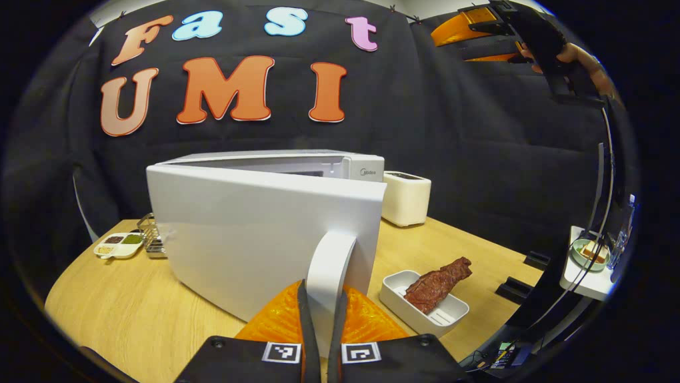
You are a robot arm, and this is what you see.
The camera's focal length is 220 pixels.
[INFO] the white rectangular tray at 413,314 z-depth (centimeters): 25.6
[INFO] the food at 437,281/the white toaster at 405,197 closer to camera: food
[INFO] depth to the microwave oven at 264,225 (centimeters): 15.9
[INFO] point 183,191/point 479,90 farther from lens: point 479,90
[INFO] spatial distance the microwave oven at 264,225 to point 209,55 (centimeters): 87.1
